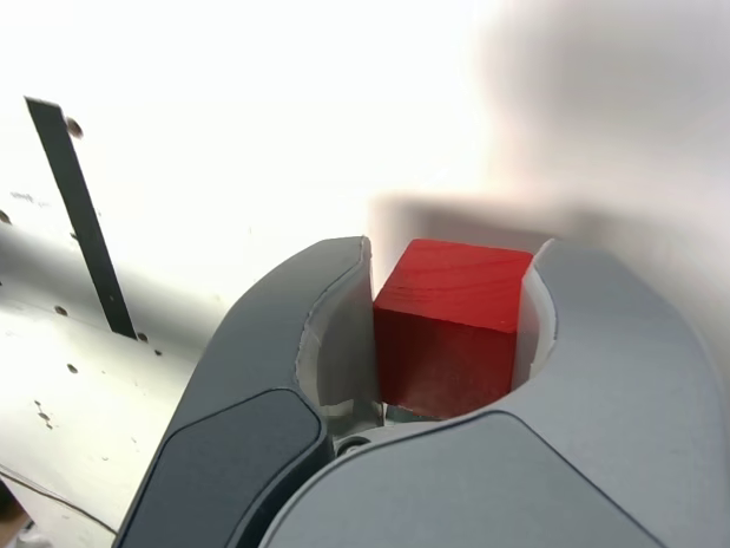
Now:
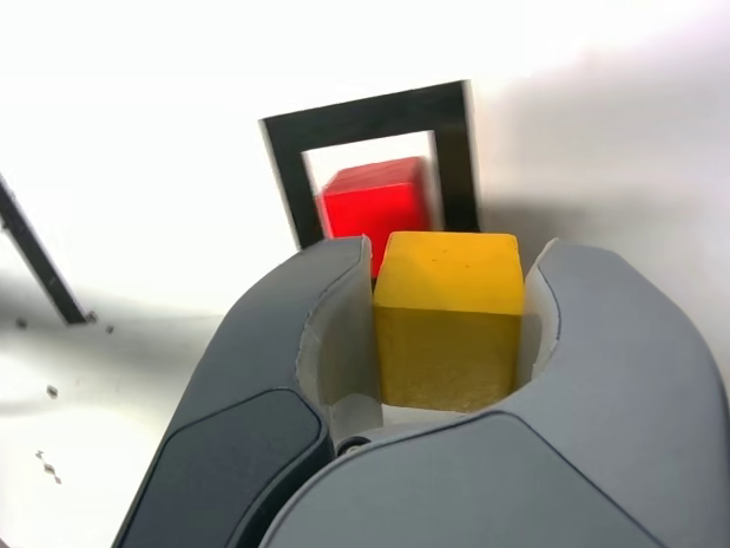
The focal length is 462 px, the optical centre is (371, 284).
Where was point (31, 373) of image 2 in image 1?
[55, 348]
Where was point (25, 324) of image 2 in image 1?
[67, 313]
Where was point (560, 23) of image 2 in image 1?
out of view
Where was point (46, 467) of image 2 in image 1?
[41, 413]
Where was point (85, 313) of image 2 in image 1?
[136, 331]
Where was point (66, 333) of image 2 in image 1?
[108, 336]
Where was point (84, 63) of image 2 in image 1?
[236, 146]
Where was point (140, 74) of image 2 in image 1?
[297, 184]
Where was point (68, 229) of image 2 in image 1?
[149, 266]
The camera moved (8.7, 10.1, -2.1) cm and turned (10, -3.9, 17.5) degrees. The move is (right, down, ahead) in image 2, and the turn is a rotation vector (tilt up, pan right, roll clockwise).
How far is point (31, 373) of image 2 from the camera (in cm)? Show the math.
Same point in image 1: (55, 348)
Lens distortion: small
With the camera's turn undone = (55, 348) rotated by (-10, 3.9, -17.5) degrees = (128, 518)
Parallax in y = 518 - 373 = 145 px
Pixels from centre = 518 - 284 = 234 px
Depth = (focal length · move down - pixels from centre · move ahead) / parallax = (462 · 10.1 - 234 · (-2.1)) / 145 = (4666.2 - (-491.4)) / 145 = 5157.6 / 145 = 35.6 cm
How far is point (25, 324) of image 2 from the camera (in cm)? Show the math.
Same point in image 1: (67, 313)
Lens distortion: small
With the camera's turn undone = (67, 313) rotated by (-10, 3.9, -17.5) degrees = (133, 478)
Parallax in y = 478 - 324 = 154 px
Pixels from centre = 478 - 284 = 194 px
Depth = (focal length · move down - pixels from centre · move ahead) / parallax = (462 · 10.1 - 194 · (-2.1)) / 154 = (4666.2 - (-407.4)) / 154 = 5073.6 / 154 = 32.9 cm
